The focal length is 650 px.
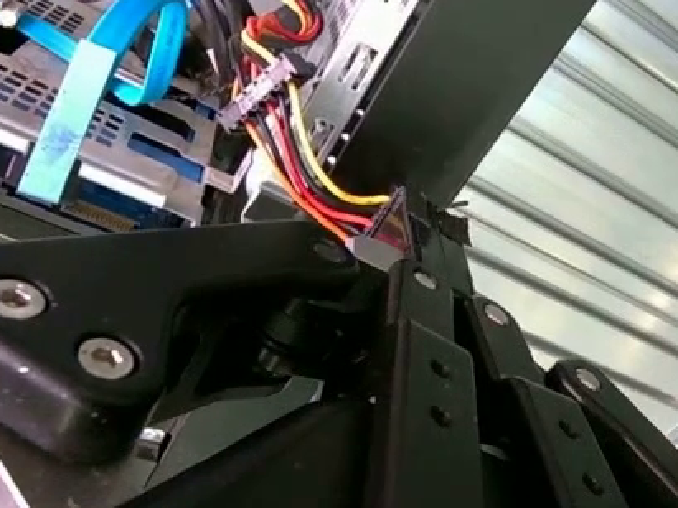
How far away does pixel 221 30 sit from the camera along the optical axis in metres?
0.257

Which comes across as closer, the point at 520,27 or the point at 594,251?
the point at 520,27

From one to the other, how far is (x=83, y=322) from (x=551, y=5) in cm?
13.4

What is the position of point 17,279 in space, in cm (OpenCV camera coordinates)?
(-3.7, 0.3, 7.7)

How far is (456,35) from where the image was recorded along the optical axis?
0.160 meters

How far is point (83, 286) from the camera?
8.1 centimetres

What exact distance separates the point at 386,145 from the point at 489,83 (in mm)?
31

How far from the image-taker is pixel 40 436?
0.068 m

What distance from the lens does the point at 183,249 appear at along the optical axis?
97mm

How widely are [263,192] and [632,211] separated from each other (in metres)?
0.302

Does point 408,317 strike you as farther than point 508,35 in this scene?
No

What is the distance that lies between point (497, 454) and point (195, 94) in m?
0.238

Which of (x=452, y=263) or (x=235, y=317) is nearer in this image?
(x=235, y=317)

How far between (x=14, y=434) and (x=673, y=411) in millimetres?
555

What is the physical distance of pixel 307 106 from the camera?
6.85 inches

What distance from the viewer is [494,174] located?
0.384 m

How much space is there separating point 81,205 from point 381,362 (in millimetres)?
141

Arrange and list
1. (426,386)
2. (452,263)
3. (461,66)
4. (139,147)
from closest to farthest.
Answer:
(426,386), (452,263), (461,66), (139,147)

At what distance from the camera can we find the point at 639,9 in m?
0.338

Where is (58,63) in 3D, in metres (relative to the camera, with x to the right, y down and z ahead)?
(-0.104, -0.071, 0.250)

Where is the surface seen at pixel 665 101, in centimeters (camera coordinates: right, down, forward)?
(18.7, -8.7, 36.7)

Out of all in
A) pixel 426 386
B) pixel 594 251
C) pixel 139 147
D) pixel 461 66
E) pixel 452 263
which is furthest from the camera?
pixel 594 251

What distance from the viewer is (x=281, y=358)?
11.1cm
